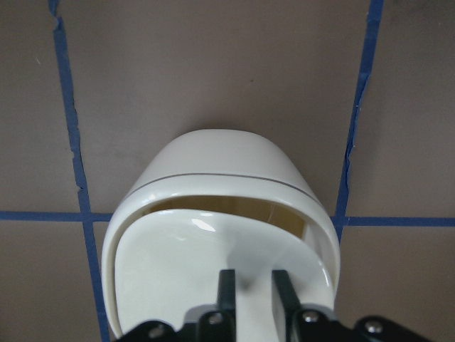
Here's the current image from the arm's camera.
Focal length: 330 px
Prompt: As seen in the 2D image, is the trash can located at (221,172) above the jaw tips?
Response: Yes.

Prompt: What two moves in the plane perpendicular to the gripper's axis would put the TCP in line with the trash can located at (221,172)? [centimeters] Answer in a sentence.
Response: The sideways and vertical offset from the gripper's axis to the trash can located at (221,172) is 1.6 cm left and 5.7 cm up.

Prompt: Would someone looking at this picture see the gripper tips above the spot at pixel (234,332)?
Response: Yes.

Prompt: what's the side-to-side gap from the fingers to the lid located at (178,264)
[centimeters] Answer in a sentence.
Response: Relative to the jaws, the side-to-side position of the lid located at (178,264) is 3.7 cm left.

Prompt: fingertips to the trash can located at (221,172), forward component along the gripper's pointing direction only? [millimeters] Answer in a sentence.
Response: The axial distance from the jaws to the trash can located at (221,172) is 14 mm.

